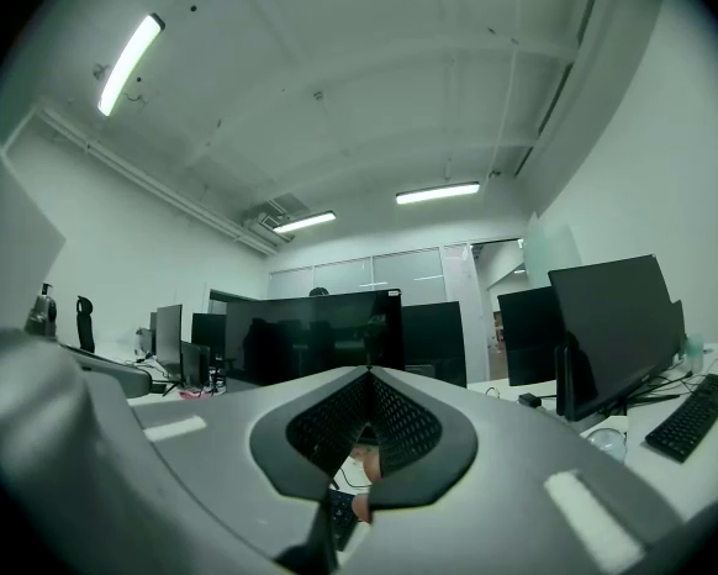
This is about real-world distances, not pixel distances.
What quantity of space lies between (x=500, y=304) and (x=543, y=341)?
0.760 ft

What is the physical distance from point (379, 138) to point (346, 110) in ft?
2.07

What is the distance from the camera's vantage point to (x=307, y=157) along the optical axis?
96.29 inches

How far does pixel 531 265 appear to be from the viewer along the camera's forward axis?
2110mm

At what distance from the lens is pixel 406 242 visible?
3.03 meters

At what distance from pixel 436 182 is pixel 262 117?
9.578ft

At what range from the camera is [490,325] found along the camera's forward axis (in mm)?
2457

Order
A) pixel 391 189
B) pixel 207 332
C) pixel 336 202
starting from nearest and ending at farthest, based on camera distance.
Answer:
1. pixel 207 332
2. pixel 391 189
3. pixel 336 202

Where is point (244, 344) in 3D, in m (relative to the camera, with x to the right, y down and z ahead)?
(-0.364, 0.184, 0.541)

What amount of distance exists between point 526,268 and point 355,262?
2850 millimetres

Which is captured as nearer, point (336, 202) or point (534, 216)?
point (534, 216)

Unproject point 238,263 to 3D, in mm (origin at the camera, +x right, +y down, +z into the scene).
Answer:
(-2416, -458, 3413)

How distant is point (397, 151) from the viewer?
2213mm

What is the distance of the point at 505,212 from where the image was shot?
2.51 metres

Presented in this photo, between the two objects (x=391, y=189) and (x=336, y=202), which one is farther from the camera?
(x=336, y=202)

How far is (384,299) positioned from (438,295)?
254.9 centimetres

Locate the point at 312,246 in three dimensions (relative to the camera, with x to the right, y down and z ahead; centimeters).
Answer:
(-94.7, -83.4, 370.5)

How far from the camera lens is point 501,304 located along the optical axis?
61.7 cm

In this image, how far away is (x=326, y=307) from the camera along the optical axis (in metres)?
0.46

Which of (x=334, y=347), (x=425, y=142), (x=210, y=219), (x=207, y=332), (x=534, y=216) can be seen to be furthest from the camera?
(x=210, y=219)

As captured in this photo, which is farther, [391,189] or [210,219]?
[391,189]

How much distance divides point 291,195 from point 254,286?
204.2 centimetres

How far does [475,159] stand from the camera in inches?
91.81
